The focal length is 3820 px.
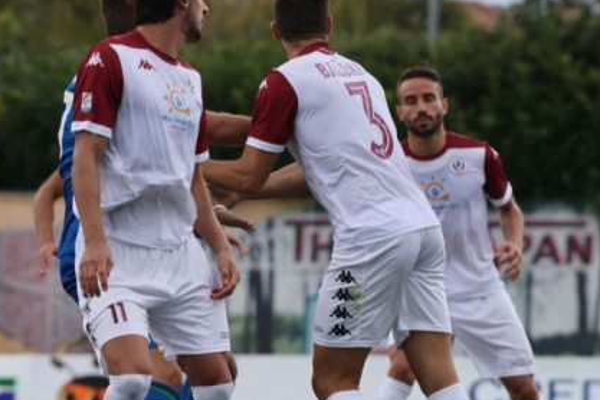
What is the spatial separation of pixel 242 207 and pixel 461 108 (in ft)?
10.3

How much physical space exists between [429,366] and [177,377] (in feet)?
4.04

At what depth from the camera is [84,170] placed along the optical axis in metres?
14.8

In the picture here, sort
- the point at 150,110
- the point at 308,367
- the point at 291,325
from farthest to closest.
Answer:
the point at 291,325 → the point at 308,367 → the point at 150,110

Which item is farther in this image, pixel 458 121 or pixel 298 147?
pixel 458 121

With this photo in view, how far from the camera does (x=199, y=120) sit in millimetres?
15704

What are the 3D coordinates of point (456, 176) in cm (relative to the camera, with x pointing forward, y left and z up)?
(2261, -93, 14)

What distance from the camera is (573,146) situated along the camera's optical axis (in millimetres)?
47101

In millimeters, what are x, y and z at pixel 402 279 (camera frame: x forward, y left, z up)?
(16779, -449, -351)

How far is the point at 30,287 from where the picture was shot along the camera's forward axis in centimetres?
4642

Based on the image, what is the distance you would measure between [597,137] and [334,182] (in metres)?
30.4

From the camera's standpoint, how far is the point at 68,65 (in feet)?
162

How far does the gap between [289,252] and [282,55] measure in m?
3.00

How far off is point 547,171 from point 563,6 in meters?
2.80

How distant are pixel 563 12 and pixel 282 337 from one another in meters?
5.99

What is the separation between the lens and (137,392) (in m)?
15.0

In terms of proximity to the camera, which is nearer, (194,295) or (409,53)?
(194,295)

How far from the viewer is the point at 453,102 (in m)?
47.8

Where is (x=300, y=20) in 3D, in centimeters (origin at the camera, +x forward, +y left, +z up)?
(1683, 0, 79)

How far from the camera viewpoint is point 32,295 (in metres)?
46.5

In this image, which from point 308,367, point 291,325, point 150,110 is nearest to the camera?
point 150,110

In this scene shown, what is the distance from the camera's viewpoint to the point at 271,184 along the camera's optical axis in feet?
57.0

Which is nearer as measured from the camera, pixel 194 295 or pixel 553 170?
pixel 194 295
